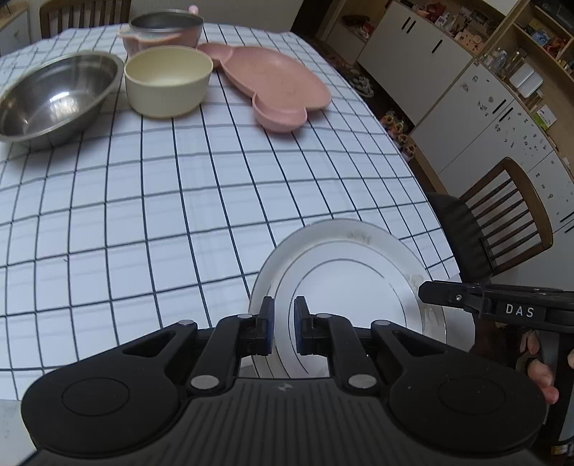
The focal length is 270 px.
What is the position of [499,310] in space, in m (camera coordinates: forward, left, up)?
(0.129, -0.140, -0.047)

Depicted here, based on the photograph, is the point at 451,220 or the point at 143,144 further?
the point at 451,220

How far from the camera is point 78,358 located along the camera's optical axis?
143mm

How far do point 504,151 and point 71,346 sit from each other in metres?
1.982

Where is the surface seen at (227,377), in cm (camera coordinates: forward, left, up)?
(6.0, 1.5, -3.5)

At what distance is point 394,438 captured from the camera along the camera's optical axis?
0.125 ft

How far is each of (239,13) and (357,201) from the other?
1177mm

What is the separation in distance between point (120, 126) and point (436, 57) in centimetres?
215.2

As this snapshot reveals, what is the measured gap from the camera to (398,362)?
0.066m

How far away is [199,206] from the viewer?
23.9 centimetres

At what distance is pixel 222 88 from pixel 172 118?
0.104 meters

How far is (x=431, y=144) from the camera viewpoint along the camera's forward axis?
171.6 cm

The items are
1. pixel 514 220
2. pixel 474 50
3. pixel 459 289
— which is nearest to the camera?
pixel 459 289

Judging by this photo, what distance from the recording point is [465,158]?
1486 mm

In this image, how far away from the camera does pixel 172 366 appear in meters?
0.066

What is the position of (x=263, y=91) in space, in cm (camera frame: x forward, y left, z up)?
(36.0, 3.2, 22.2)

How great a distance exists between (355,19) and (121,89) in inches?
116.11

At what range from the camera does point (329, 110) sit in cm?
39.9

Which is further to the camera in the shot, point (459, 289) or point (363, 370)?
point (459, 289)

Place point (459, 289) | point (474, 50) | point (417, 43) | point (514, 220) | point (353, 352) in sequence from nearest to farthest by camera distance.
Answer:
1. point (353, 352)
2. point (459, 289)
3. point (514, 220)
4. point (474, 50)
5. point (417, 43)

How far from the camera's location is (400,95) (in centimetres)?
184.1

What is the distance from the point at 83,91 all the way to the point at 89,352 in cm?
33.1
